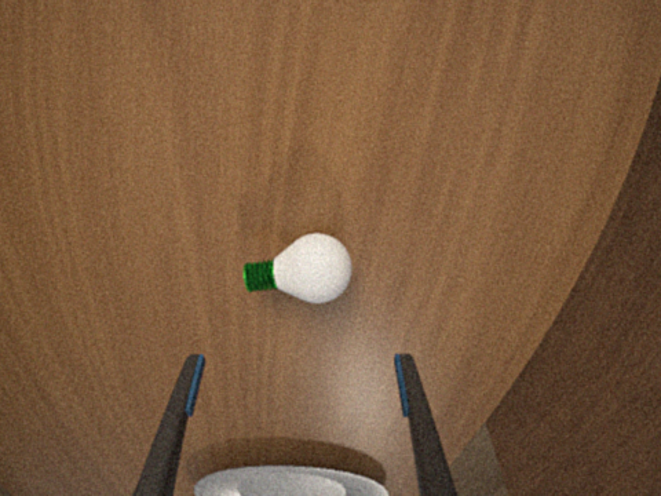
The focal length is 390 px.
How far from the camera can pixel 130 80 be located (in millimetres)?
135

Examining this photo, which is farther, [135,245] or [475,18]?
[135,245]

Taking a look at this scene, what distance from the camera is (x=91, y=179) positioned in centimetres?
15.8

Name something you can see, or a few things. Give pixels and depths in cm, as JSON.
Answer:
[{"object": "bulb", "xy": [303, 270], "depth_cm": 15.6}]

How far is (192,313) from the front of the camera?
203mm

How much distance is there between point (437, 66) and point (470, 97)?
1.9 centimetres

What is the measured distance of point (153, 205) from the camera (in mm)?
167

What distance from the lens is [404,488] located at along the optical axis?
0.347 m

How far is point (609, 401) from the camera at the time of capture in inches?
18.79

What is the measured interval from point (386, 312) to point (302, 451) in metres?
0.165

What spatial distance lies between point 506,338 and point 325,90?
0.596 ft

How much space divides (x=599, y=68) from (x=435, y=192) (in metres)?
0.100

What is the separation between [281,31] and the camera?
130mm

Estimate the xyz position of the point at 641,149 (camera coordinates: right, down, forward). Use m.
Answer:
(0.488, -0.155, 0.464)

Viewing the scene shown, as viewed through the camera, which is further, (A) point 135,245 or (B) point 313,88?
(A) point 135,245

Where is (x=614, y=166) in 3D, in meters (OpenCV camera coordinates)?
(0.146, -0.042, 0.161)

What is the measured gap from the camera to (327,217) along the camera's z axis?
17.4 cm
